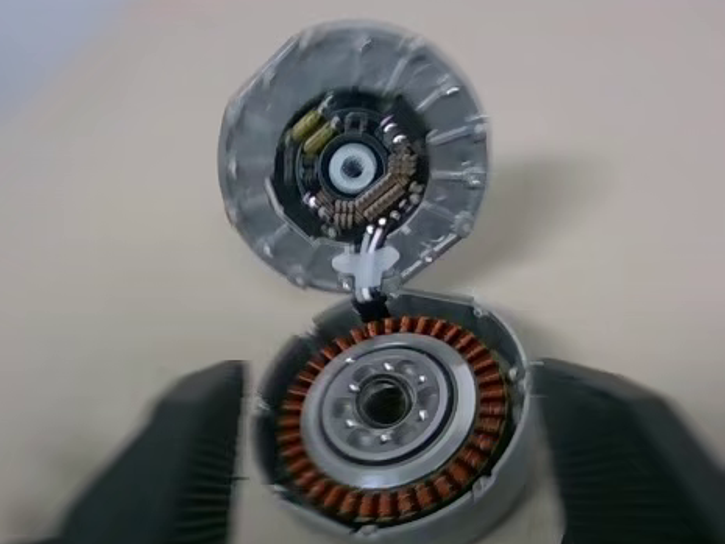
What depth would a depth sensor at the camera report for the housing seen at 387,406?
19.3 centimeters
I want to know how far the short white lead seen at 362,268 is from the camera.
22.0 centimeters
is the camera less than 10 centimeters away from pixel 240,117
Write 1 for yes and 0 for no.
0
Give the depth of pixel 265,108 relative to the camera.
20.3 centimeters
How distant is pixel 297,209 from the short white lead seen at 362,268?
3.1 centimeters
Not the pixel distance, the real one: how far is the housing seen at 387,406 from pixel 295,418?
3.2 centimeters
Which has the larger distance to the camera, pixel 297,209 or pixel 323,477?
pixel 297,209
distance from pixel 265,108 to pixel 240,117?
0.9 centimeters
